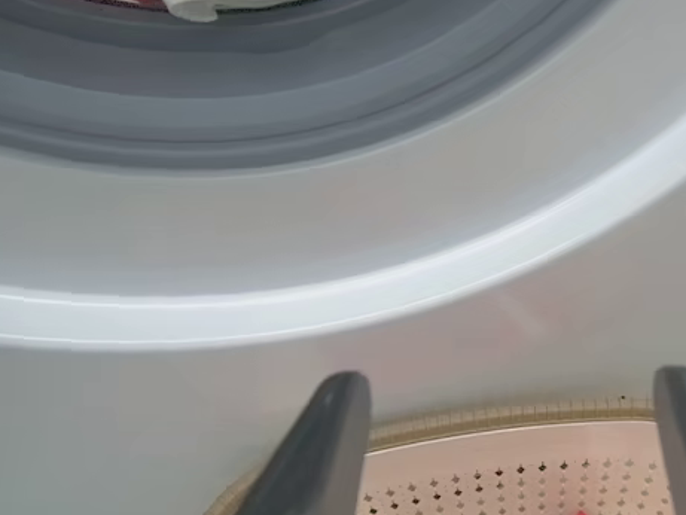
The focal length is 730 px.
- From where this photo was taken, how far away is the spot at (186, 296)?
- 0.299 metres
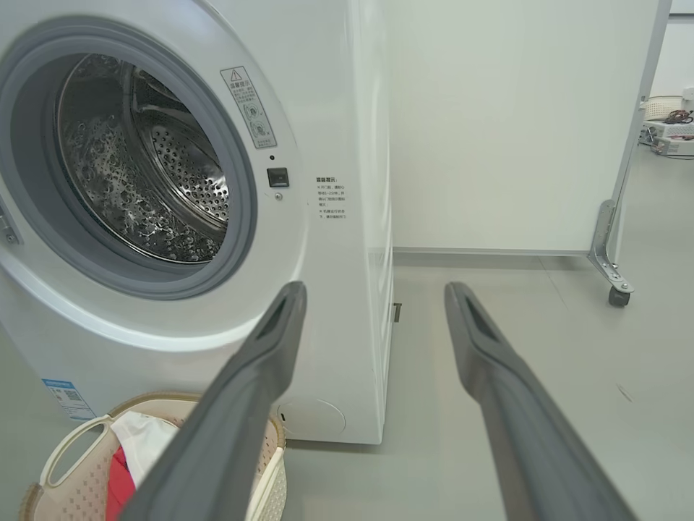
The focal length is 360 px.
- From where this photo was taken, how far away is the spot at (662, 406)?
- 0.585 metres
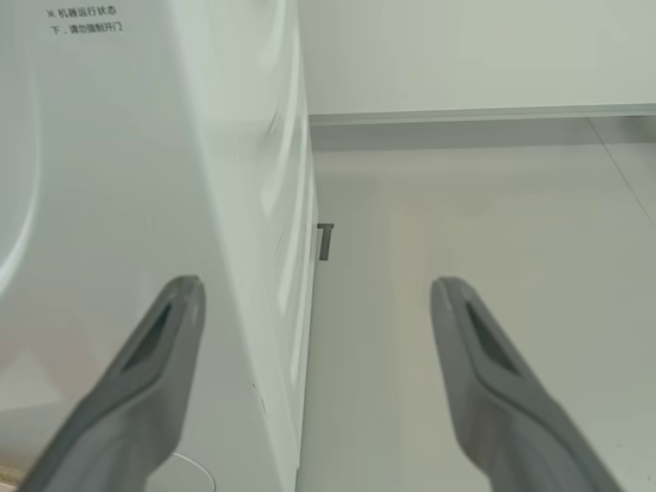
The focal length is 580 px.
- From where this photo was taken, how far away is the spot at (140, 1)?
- 0.202 metres
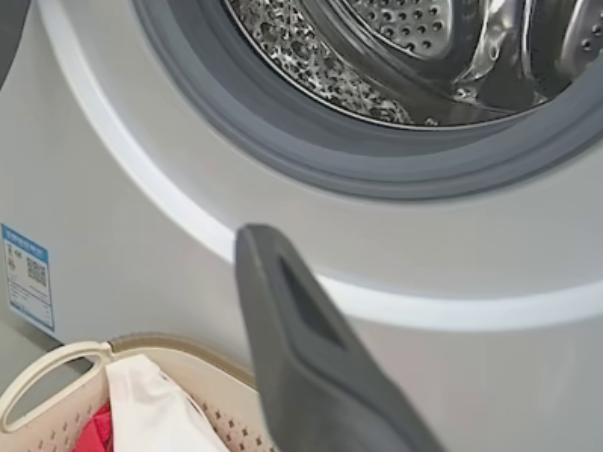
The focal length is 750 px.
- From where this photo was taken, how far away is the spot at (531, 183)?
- 0.421 metres
